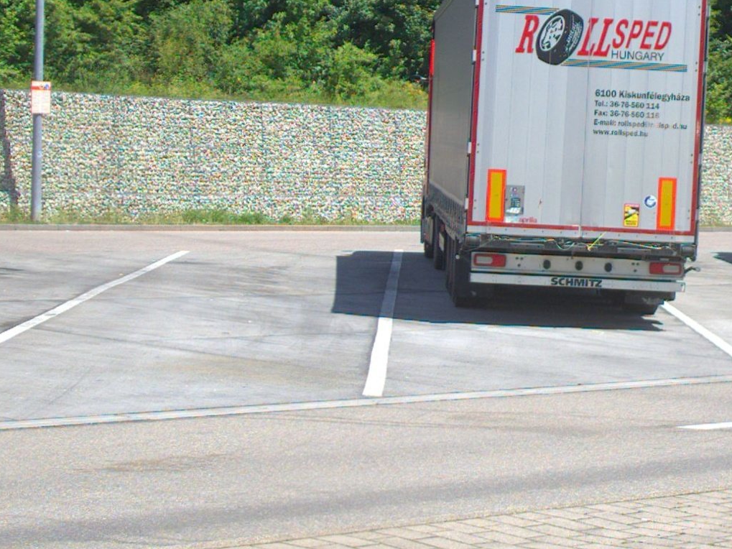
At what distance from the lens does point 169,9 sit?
55.9 metres

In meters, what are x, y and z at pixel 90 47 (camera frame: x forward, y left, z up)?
(52.56, 5.86, 4.81)

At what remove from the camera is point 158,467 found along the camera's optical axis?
13889mm

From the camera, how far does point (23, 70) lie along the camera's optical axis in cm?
5087

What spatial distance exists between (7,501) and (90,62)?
40.8 m

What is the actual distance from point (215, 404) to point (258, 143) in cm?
3484

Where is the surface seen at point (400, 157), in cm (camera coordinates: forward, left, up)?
(5544, -78, 261)

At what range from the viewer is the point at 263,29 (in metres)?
57.1

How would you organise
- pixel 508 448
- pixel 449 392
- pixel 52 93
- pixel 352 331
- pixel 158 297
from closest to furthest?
pixel 508 448 < pixel 449 392 < pixel 352 331 < pixel 158 297 < pixel 52 93

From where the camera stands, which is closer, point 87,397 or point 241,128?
point 87,397

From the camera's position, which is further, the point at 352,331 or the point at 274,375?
the point at 352,331

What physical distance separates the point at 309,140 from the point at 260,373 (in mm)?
33481

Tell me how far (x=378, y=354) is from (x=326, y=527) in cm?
1181

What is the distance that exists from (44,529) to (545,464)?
12.7 ft

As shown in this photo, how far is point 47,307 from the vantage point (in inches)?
1049

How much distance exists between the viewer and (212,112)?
52.0m

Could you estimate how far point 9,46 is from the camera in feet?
170

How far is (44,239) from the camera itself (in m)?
41.4

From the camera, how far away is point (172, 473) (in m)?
13.4

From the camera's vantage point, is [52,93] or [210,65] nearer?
[52,93]

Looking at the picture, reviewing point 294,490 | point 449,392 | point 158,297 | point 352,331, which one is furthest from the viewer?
point 158,297

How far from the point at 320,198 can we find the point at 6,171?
8.13 meters

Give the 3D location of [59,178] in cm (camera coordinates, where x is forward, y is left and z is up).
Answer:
(4803, 597, 185)
